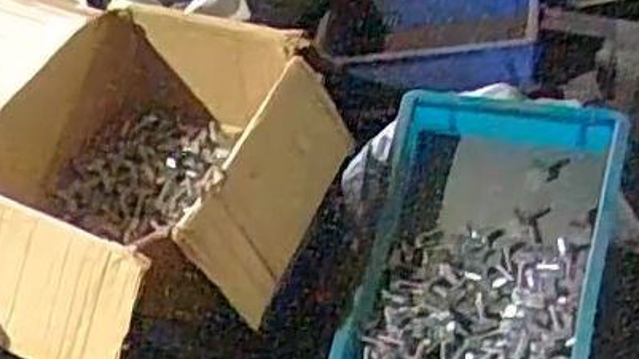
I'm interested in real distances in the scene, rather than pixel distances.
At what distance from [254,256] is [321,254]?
97 mm

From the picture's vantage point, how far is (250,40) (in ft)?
3.502

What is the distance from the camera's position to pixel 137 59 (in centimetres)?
108.0

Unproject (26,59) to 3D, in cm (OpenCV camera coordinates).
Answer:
(-33.3, -13.5, 107.0)

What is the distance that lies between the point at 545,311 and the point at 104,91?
557 mm

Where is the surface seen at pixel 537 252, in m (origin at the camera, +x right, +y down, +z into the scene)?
(0.235, 0.079, 1.007)

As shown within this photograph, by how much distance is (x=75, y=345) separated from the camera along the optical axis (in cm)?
87.4

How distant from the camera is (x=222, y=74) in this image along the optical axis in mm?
1108

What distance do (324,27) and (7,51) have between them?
0.476 metres

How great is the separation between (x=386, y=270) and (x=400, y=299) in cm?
3.8

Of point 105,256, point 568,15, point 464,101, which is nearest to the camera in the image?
point 105,256

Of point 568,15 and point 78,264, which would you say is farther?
point 568,15

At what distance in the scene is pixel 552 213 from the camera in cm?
103.8

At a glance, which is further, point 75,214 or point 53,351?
point 75,214

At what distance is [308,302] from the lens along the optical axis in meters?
0.994

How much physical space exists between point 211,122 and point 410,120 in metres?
0.247

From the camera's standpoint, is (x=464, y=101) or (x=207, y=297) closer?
(x=207, y=297)

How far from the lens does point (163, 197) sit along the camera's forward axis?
1092mm

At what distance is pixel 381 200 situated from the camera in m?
1.076

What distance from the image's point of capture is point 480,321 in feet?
3.184

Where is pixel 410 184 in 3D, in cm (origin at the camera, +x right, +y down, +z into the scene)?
(10.5, 0.6, 107.7)

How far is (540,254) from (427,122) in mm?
206

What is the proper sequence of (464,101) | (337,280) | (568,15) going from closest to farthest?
(337,280) → (464,101) → (568,15)
